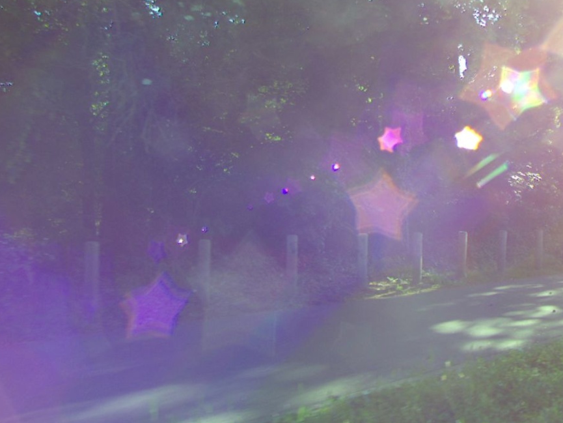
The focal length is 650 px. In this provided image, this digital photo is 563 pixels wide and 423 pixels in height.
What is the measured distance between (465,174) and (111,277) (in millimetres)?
11086

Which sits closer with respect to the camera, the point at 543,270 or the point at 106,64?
the point at 106,64

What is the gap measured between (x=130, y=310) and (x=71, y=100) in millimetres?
6596

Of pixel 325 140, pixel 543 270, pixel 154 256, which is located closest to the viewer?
pixel 154 256

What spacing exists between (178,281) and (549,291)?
6332 millimetres

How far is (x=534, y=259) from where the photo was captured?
15947mm

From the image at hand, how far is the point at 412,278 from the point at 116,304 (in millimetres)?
6119

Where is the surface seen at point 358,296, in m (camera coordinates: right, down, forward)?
(1.17, 1.26, 10.15)

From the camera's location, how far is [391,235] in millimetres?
15365

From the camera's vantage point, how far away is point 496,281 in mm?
12567

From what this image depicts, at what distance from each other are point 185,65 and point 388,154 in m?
8.34

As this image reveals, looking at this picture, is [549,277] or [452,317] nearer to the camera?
[452,317]

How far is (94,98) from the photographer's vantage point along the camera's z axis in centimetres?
849

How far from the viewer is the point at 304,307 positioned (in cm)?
878

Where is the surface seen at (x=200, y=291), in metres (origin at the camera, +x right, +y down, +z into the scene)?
(-1.07, 1.01, 8.43)

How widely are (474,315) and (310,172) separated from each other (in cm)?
368

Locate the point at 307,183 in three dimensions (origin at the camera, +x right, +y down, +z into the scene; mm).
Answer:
(474, -511, 12452)

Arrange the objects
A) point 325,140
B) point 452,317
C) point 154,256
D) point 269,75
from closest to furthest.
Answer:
point 452,317
point 154,256
point 325,140
point 269,75

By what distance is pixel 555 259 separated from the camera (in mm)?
16516

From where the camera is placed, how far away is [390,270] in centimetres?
1276

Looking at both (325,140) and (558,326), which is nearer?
(558,326)

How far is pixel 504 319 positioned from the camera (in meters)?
8.70

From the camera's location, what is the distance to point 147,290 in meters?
8.93
